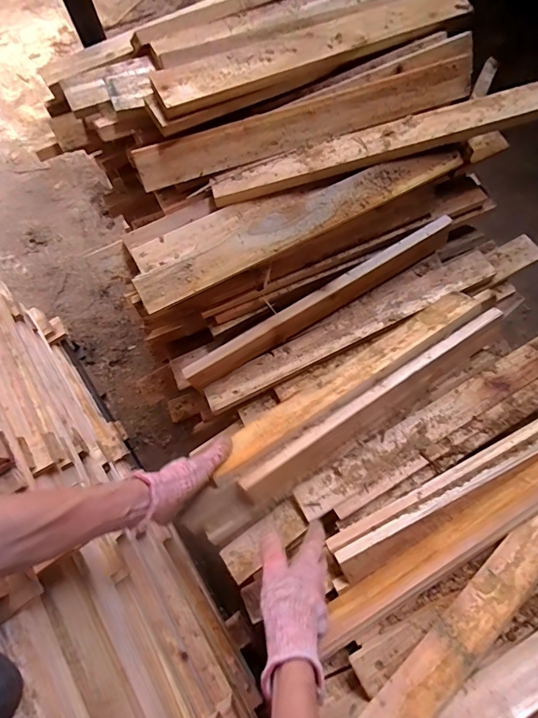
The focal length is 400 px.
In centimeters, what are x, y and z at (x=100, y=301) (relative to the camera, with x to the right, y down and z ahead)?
(-50.7, -17.4, 121.6)

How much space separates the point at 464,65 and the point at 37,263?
1.213 meters

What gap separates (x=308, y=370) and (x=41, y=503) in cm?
41.1

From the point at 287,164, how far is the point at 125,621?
27.31 inches

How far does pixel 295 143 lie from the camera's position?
57.3 cm

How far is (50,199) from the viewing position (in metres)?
1.295

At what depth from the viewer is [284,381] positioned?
0.654 meters

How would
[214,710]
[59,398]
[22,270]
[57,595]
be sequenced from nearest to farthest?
1. [57,595]
2. [214,710]
3. [59,398]
4. [22,270]

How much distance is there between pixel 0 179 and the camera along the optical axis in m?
1.329

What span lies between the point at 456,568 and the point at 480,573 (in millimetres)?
34

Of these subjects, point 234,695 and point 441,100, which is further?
point 234,695

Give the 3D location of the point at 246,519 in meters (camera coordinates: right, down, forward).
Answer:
(-0.032, 0.229, 0.577)

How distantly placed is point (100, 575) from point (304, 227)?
58.7 centimetres

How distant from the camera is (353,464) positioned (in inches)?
23.75

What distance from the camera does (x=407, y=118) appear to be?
577mm

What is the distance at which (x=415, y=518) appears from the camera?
569mm

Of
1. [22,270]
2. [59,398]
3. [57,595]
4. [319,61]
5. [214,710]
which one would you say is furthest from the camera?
[22,270]

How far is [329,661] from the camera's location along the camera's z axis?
1.873 feet

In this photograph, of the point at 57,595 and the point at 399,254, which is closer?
the point at 57,595

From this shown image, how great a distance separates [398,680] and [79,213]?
1.382m

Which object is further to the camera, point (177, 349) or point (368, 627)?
point (177, 349)

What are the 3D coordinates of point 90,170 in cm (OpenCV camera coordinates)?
(-57.5, -60.9, 130.2)

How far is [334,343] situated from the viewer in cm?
64.7
